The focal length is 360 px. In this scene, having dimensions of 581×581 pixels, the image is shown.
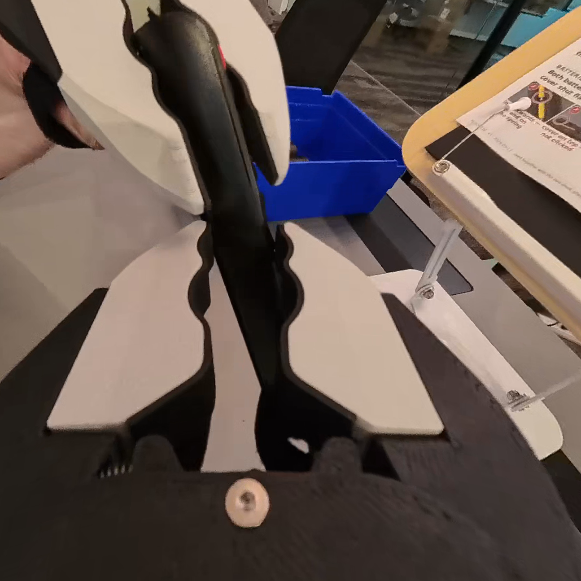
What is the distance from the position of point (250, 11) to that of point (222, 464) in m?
0.286

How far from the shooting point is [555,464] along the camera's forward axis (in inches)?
15.33

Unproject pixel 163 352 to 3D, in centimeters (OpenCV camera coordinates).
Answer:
(-2.8, 1.3, 7.5)

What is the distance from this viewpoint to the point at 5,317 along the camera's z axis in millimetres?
287

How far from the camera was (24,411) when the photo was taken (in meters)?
0.061

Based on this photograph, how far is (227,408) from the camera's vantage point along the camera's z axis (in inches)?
12.21

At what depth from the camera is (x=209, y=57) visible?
96mm

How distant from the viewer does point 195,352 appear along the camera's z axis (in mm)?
76

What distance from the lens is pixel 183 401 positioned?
0.226 ft

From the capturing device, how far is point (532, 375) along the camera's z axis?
0.456 m

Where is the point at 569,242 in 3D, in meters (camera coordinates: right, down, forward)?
(0.186, -0.036, 0.273)

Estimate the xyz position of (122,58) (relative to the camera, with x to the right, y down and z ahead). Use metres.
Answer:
(-0.052, -0.070, 0.096)

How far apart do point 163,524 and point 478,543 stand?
41mm

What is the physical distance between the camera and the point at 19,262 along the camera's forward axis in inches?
12.67
